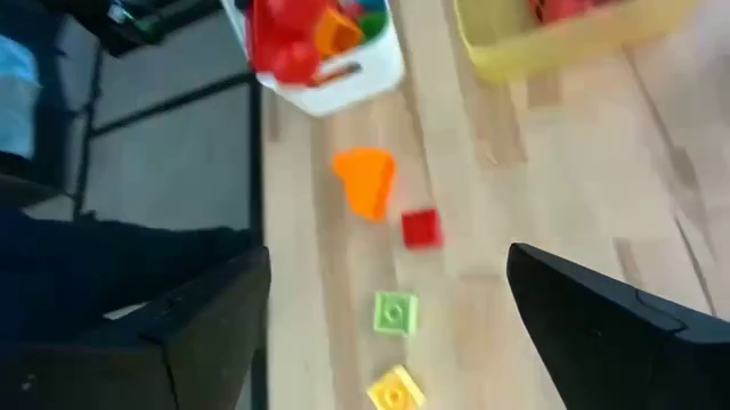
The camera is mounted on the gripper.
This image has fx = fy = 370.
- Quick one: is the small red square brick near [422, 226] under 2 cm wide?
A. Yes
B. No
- B
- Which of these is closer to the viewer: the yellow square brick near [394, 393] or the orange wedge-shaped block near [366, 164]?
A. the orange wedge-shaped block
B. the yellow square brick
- B
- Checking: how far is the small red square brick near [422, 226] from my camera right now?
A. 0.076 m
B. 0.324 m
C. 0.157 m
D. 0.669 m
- B
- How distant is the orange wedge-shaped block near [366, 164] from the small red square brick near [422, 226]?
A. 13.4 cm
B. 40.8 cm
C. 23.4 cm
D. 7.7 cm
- D
